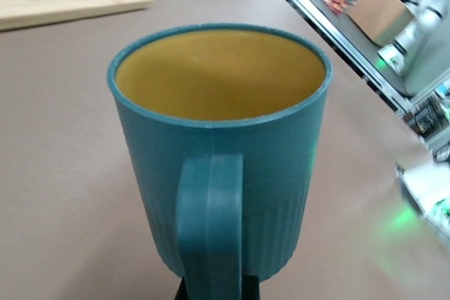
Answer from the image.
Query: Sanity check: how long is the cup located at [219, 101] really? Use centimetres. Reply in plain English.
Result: Measured end to end, the cup located at [219, 101] is approximately 11.0 centimeters.
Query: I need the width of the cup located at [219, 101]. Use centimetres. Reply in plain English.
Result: The estimated width of the cup located at [219, 101] is 6.4 centimeters.
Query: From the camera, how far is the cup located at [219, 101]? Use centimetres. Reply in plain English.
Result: The z-distance from the camera to the cup located at [219, 101] is 17.0 centimeters.
